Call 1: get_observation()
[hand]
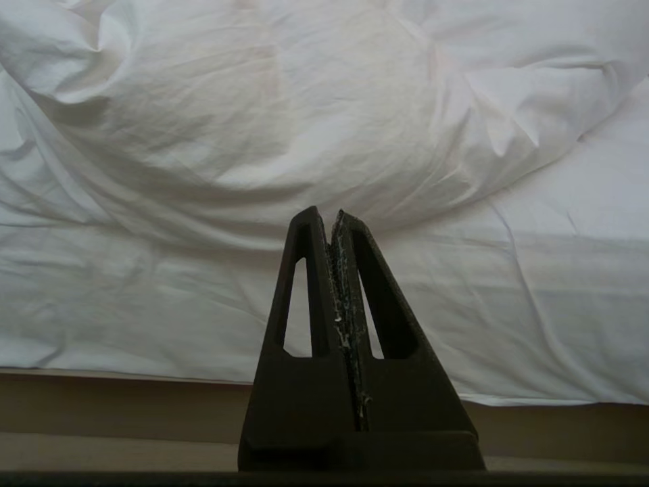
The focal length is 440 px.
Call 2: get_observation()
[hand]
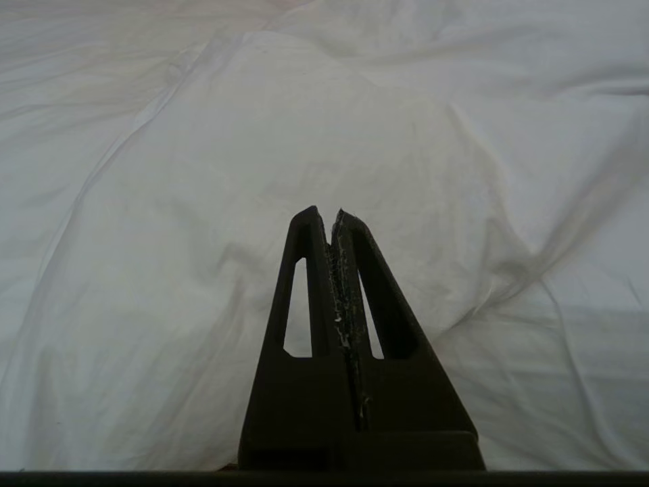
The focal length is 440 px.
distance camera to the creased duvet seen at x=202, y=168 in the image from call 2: 27.6 cm
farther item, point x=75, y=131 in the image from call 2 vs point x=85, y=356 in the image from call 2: point x=75, y=131 in the image from call 2
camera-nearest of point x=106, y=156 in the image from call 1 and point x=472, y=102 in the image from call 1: point x=106, y=156 in the image from call 1
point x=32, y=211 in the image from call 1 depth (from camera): 42.9 cm
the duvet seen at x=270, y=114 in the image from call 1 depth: 32.3 cm
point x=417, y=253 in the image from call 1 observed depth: 43.2 cm
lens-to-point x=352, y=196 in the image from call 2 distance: 27.9 cm
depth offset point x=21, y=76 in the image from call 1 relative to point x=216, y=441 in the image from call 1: -51.9 cm
